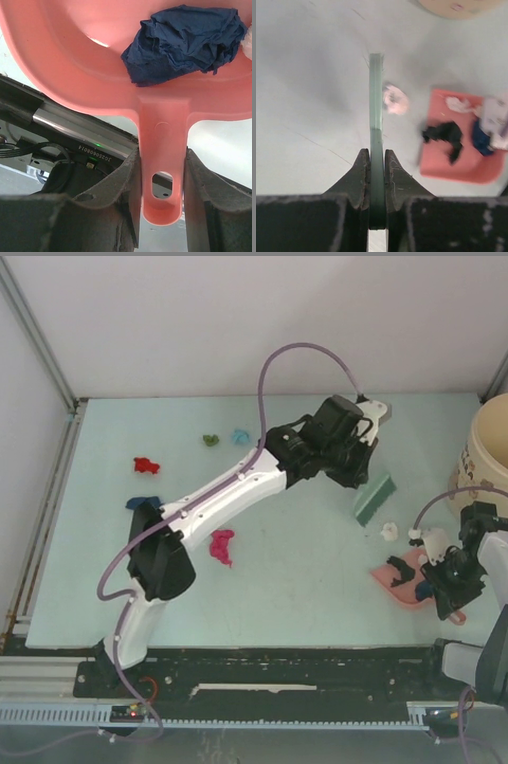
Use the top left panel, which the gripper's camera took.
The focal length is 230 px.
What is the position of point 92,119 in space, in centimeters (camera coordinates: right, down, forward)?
(-2.9, -0.6, 21.3)

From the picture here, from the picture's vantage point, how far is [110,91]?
0.417 ft

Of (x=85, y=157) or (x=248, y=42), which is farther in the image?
(x=85, y=157)

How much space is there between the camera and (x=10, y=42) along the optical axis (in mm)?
105

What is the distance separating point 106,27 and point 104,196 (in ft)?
0.307

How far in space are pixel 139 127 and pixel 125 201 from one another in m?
0.055

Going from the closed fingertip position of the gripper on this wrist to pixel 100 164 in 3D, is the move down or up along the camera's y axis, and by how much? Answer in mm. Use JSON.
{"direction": "down", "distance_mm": 22}

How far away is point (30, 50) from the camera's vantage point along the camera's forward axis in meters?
0.113

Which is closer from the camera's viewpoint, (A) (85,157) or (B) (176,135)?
(B) (176,135)

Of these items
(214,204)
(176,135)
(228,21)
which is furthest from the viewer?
(176,135)

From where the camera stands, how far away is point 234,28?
100 mm

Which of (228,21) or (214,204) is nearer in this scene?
(214,204)

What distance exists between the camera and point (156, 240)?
16.26 inches

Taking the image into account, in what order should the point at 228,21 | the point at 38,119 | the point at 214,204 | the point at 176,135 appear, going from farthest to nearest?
1. the point at 38,119
2. the point at 176,135
3. the point at 228,21
4. the point at 214,204

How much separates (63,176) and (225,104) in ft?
0.554

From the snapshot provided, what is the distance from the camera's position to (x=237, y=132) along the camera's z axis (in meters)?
0.172

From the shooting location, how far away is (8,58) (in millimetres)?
179

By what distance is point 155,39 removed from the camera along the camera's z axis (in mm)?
111

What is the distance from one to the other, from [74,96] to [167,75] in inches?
1.91

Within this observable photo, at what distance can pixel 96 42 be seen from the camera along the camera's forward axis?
133mm

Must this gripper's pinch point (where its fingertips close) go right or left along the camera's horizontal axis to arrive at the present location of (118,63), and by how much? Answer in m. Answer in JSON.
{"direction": "left", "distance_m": 0.029}

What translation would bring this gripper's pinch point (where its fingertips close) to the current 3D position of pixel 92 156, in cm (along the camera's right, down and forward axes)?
(-5.8, 1.4, 9.1)

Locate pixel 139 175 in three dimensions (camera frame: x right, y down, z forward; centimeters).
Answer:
(0.7, 2.4, 10.9)

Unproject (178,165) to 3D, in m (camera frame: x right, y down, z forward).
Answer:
(0.029, 0.022, 0.124)

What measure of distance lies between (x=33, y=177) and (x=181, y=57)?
0.269 m

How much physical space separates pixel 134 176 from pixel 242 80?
81mm

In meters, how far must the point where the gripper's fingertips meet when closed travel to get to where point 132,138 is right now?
0.073
